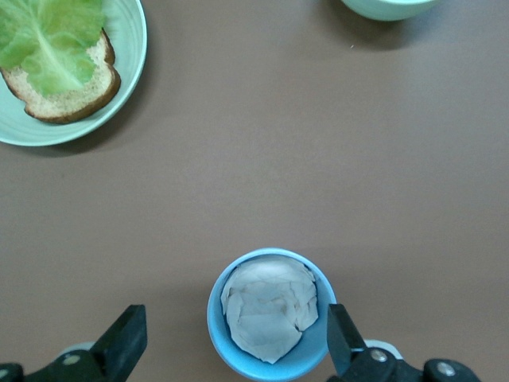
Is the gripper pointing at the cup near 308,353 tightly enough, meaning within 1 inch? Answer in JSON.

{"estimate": false}

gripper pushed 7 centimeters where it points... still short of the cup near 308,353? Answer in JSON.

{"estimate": false}

